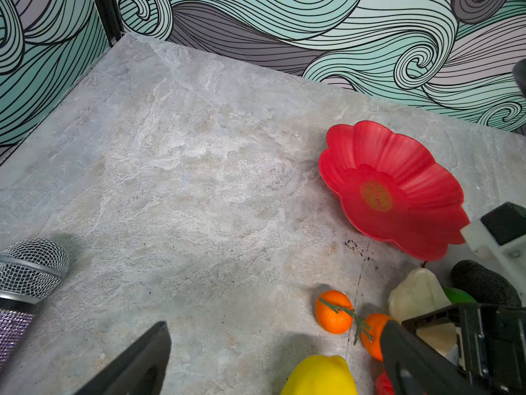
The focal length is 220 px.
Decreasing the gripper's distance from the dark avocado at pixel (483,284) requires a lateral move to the right.
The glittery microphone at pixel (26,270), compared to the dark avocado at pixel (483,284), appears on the left side in the image.
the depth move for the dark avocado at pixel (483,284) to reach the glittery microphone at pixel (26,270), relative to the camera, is closer
